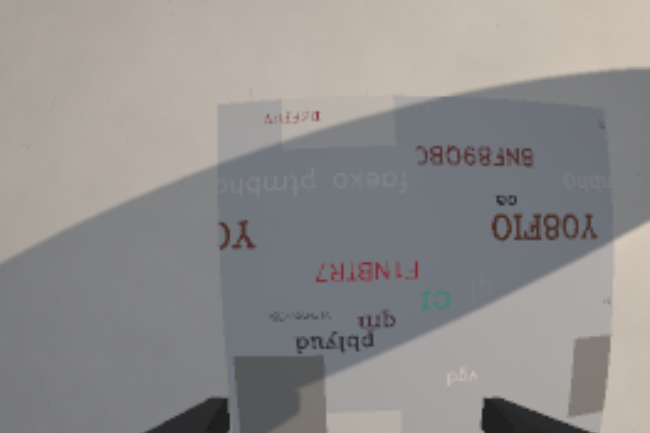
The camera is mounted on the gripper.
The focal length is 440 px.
Relative to the gripper, how far over to the left or right is the sheet of paper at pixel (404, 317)? -> Right by 28 millimetres
How far off is the spot at pixel (100, 320) from the hand's fingertips? -> 160 millimetres
Tool tip moves 43 millimetres along its heading. Still short of the sheet of paper afterwards? (Y/N) -> Y
wrist camera vertical offset from the tool axis to the sheet of paper -> Up by 15 millimetres
